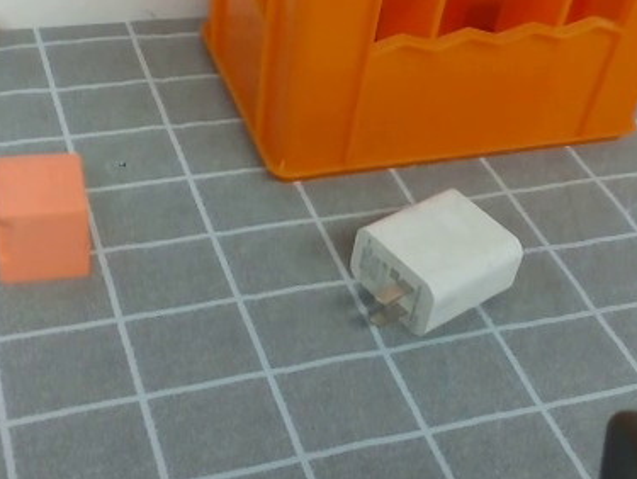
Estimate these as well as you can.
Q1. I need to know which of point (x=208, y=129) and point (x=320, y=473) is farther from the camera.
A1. point (x=208, y=129)

